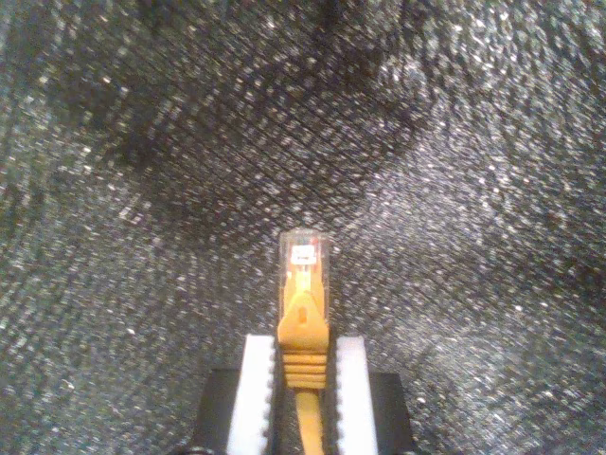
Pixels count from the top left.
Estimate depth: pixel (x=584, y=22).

about 32.1 centimeters

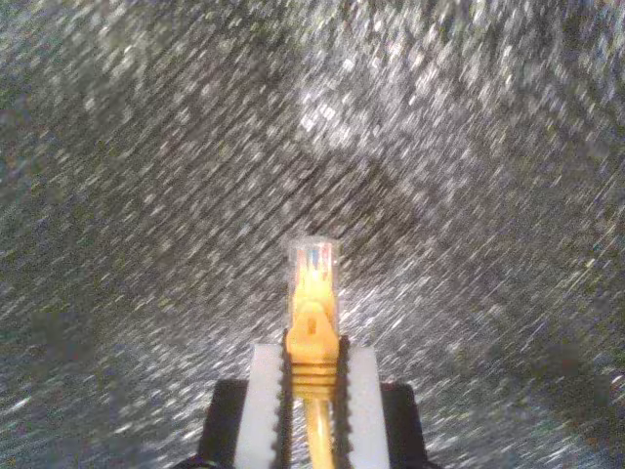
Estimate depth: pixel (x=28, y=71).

about 21.7 centimeters

